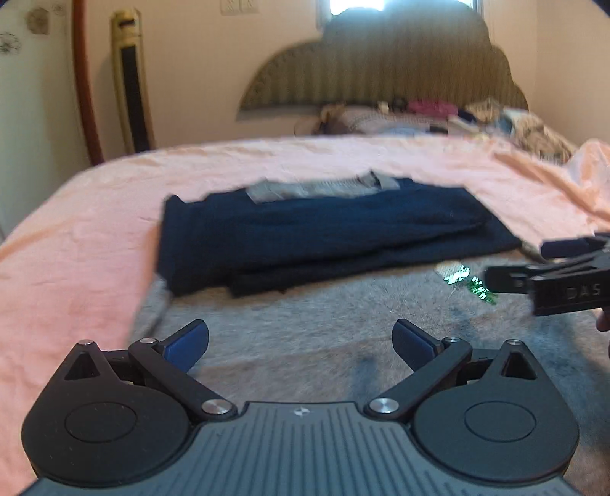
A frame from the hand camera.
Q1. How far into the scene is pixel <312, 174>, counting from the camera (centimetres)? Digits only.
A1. 41.4

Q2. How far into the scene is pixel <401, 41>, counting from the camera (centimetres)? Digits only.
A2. 108.1

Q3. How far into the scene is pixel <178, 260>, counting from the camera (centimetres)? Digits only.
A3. 22.4

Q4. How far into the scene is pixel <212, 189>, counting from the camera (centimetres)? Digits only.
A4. 37.6

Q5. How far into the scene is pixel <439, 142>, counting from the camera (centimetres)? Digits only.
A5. 61.3

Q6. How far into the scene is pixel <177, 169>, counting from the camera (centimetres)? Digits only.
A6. 45.2

